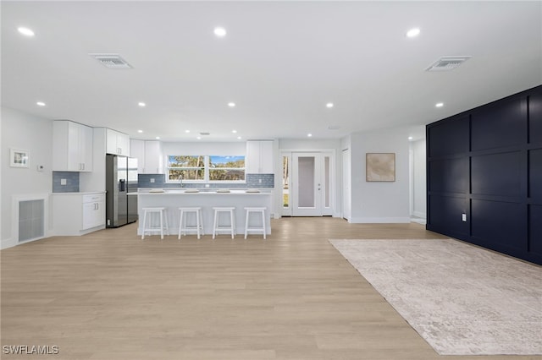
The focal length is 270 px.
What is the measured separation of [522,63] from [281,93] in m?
2.88

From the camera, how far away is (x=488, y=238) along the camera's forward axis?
4.77 m

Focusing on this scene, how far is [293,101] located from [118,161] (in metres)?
5.06

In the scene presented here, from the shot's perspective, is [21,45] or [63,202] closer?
[21,45]

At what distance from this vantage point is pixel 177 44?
2592 mm

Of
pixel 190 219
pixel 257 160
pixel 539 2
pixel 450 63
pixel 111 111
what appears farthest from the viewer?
pixel 257 160

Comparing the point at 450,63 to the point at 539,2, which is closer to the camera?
the point at 539,2

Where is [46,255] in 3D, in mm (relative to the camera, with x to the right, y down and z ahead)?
(-3584, 1208, 4312)

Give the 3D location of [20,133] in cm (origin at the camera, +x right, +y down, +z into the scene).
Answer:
(-478, -90, 517)

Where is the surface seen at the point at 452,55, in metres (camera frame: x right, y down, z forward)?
(1.90, -1.31, 2.83)

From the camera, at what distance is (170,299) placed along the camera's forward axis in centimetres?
269

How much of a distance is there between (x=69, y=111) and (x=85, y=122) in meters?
0.93

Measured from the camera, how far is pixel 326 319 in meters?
2.31

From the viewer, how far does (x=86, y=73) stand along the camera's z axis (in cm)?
329

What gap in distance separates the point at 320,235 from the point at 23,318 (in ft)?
15.7

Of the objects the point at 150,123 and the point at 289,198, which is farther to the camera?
the point at 289,198

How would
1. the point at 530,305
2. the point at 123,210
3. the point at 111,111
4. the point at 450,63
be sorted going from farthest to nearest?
the point at 123,210, the point at 111,111, the point at 450,63, the point at 530,305

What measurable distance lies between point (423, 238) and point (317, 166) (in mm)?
4071

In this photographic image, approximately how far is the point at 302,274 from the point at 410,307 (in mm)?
1278

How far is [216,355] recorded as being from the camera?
1.83 metres

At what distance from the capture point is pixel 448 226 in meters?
5.86

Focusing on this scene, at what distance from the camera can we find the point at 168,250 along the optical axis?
181 inches

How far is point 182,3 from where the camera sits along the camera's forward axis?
199cm
